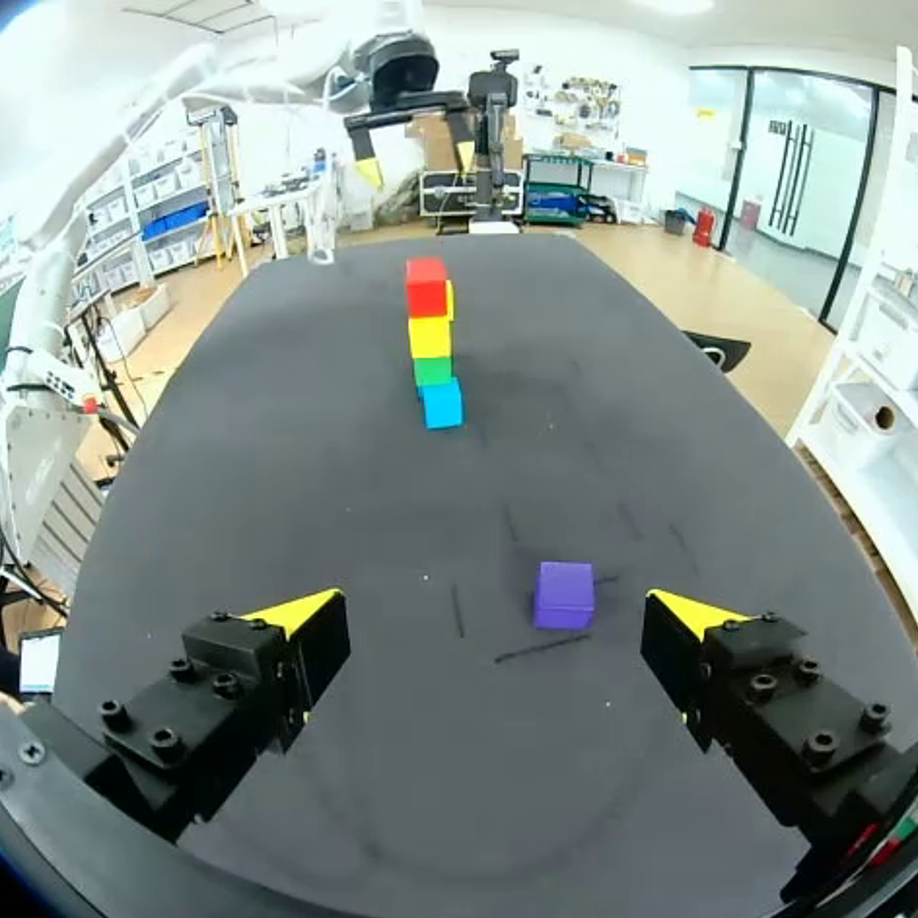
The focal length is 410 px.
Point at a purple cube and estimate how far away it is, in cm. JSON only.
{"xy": [564, 584], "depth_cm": 21.2}
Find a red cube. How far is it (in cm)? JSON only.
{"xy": [426, 273], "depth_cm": 29.3}
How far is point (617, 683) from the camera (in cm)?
19.9
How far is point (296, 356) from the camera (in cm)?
42.2
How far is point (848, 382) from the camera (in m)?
1.177
